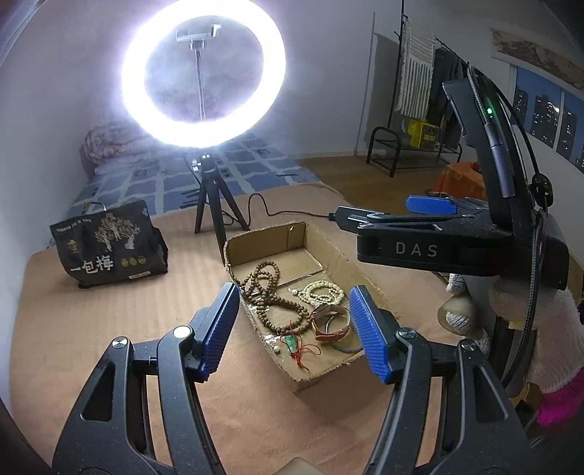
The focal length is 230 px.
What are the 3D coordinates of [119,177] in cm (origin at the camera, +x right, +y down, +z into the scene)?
(-75.9, -23.3, 75.5)

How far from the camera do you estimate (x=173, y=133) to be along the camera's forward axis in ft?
0.973

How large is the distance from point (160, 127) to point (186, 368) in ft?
1.144

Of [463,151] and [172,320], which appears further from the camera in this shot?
[463,151]

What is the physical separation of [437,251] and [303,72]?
1.845m

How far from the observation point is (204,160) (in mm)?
354

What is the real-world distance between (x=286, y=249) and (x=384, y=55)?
229.3 cm

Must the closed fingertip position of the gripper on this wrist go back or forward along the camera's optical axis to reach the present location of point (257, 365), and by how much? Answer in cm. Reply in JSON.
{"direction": "forward", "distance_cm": 13.0}

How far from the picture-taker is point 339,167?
183.6 centimetres

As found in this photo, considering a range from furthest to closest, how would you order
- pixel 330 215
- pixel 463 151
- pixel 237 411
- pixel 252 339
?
1. pixel 463 151
2. pixel 330 215
3. pixel 252 339
4. pixel 237 411

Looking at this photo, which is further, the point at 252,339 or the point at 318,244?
the point at 318,244

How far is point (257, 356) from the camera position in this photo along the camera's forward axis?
0.272 metres

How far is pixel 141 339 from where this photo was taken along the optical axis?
0.849 ft

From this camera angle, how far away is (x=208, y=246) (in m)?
0.450

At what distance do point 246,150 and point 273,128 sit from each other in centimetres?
73.9

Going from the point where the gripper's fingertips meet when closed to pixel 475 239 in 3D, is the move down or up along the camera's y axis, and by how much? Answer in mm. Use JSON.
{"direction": "up", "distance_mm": 30}

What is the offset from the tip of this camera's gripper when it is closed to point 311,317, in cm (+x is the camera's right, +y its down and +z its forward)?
(2.7, 8.8, 16.9)

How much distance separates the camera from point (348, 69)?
157.2cm

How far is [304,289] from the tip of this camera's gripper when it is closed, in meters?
0.246

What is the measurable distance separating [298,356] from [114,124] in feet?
3.745

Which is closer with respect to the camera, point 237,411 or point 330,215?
point 237,411

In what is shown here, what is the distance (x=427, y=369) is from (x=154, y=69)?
422mm

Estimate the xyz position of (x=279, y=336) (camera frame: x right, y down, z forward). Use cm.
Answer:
(-1.8, 14.9, 29.4)

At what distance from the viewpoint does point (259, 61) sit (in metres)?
0.267

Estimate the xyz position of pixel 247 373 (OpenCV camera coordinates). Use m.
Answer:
(-0.060, 0.188, 0.249)

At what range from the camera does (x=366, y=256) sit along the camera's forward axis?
0.382ft

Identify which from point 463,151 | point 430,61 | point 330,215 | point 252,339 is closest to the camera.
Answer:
point 252,339
